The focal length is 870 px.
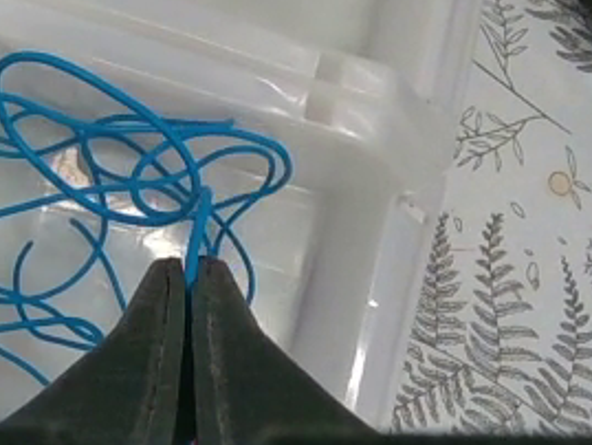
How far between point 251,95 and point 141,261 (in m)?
0.09

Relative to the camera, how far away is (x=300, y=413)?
0.273 feet

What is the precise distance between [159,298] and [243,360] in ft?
0.09

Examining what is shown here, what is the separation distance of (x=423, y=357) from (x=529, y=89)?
0.10 metres

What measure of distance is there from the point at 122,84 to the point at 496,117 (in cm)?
15.4

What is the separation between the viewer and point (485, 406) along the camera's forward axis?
0.989 feet

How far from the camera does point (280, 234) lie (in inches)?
11.10

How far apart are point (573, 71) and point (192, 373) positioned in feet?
0.84

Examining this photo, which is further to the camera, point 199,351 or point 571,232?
point 571,232

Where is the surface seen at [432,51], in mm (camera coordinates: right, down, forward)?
(39, -50, 254)

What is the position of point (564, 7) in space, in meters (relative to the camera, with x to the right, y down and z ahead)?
(0.096, -0.077, 0.318)

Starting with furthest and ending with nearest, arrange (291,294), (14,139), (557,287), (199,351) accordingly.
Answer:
1. (557,287)
2. (291,294)
3. (14,139)
4. (199,351)

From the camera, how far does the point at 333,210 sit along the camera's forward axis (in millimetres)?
280

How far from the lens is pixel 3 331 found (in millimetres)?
256

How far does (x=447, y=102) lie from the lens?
0.26m

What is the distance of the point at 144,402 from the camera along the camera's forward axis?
0.09m

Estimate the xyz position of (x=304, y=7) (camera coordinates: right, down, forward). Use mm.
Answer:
(3, -72, 289)

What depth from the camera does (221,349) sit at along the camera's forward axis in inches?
3.96

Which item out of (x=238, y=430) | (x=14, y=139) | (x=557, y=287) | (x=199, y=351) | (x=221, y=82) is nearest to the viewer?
(x=238, y=430)

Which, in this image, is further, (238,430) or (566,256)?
(566,256)

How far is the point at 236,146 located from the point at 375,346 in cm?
6.8

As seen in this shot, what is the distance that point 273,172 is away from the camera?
10.51 inches

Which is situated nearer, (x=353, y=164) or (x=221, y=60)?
(x=221, y=60)
